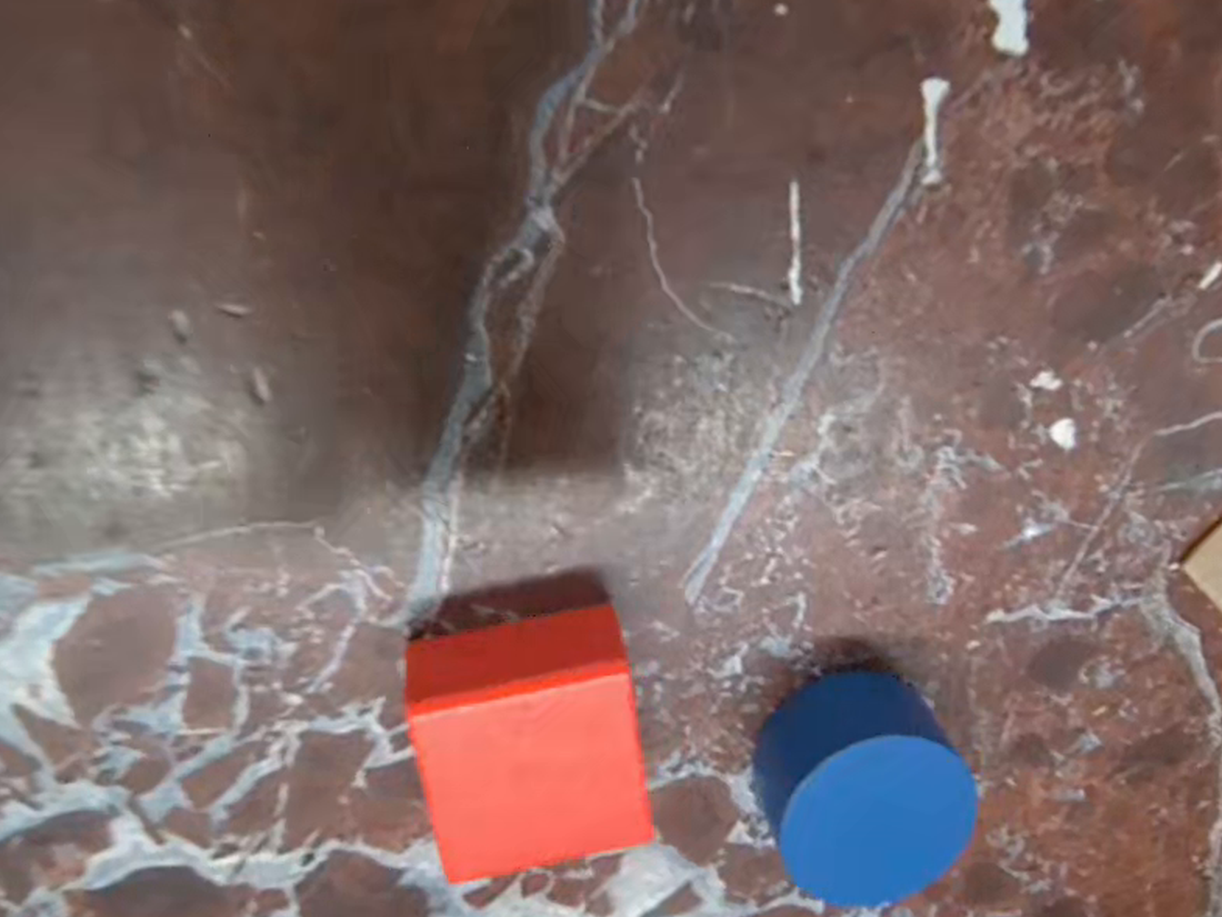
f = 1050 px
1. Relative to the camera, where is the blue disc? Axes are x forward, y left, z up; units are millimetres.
(153, -42, -48)
